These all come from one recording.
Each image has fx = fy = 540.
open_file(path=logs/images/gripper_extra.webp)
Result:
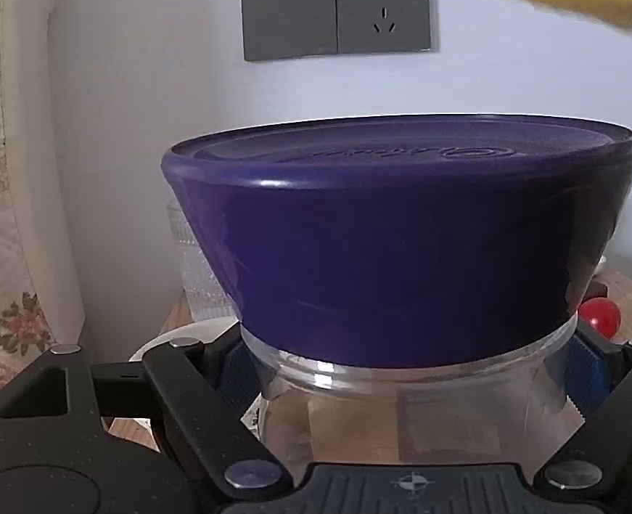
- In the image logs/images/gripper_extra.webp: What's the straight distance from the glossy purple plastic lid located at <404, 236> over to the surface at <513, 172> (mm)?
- 17mm
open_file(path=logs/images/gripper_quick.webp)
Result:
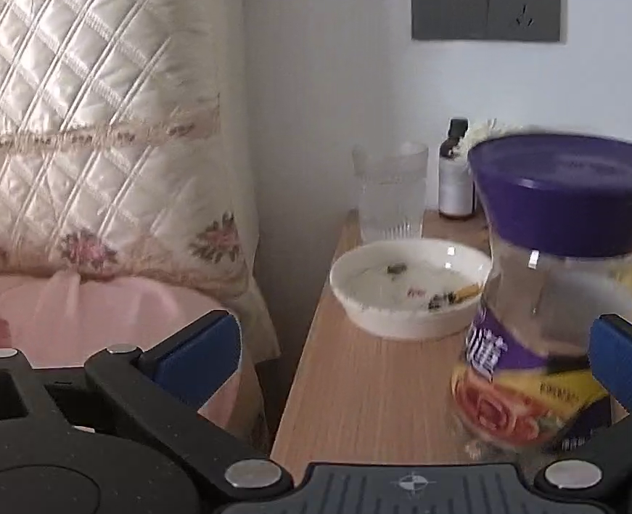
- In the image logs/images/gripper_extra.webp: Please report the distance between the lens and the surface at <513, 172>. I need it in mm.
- 67mm
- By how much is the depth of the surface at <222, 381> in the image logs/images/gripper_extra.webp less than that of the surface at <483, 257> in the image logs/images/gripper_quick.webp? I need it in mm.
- 322mm
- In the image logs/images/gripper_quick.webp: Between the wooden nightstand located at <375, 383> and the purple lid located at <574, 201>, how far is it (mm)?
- 198mm
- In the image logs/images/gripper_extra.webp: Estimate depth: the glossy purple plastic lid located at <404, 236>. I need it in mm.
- 72mm
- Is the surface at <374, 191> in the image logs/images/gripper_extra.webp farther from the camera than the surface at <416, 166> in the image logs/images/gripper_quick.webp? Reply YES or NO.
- NO
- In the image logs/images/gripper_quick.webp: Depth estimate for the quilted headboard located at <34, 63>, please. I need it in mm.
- 500mm
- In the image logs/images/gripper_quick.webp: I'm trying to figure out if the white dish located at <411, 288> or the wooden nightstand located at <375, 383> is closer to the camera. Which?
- the wooden nightstand
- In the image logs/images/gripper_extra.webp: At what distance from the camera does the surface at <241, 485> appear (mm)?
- 64mm
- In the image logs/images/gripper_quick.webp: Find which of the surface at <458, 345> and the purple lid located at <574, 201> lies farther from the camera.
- the surface at <458, 345>
